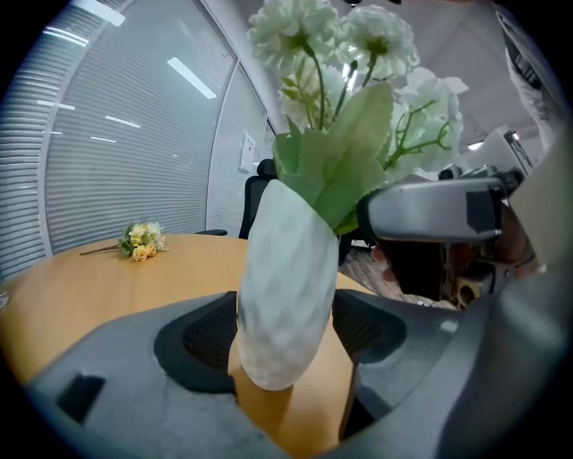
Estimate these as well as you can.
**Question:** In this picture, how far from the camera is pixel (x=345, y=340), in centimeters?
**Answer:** 7

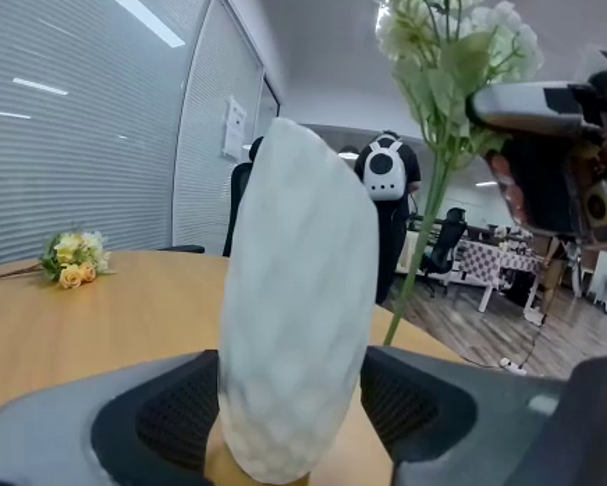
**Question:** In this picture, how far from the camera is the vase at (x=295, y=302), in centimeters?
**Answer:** 6

